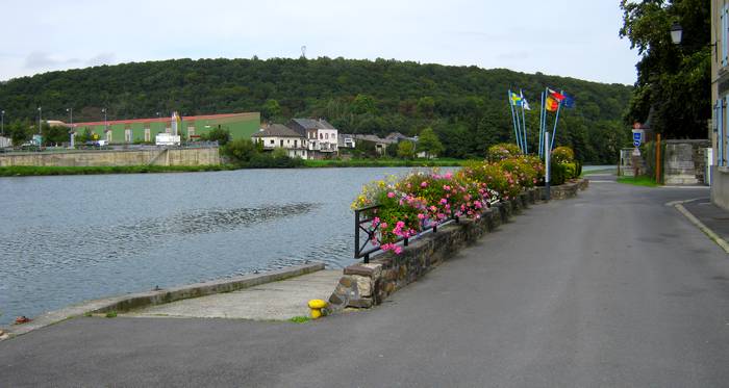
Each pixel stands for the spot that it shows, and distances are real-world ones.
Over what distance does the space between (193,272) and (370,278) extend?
40.1 feet

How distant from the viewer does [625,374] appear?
594cm

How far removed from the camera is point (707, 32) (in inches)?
1403

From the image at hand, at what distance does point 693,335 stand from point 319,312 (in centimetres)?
406

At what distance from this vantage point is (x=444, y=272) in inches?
456

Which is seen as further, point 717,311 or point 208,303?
point 208,303

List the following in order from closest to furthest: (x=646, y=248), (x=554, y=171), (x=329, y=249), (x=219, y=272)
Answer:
(x=646, y=248) < (x=219, y=272) < (x=329, y=249) < (x=554, y=171)

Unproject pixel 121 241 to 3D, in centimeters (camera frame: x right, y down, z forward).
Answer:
(-969, 191, 2812)

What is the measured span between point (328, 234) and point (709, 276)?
1903 centimetres

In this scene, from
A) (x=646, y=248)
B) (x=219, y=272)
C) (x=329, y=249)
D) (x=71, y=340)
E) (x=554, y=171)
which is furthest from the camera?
(x=554, y=171)

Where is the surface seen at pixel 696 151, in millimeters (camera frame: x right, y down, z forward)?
(16394, -2110, 34875)

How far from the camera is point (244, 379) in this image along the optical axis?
19.6ft

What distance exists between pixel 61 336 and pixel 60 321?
77 cm

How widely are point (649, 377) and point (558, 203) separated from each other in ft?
67.8

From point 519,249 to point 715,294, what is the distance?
5.18 metres

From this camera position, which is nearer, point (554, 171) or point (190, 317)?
point (190, 317)

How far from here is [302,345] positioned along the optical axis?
23.1 feet

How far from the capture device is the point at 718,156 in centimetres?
2150

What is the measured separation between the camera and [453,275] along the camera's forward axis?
11.3 meters

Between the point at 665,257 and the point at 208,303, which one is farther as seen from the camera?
the point at 665,257

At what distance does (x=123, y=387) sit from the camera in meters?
5.80

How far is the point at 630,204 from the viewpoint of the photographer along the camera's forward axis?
25.1m

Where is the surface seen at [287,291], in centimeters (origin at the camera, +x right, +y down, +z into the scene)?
(-123, 157, 1133)
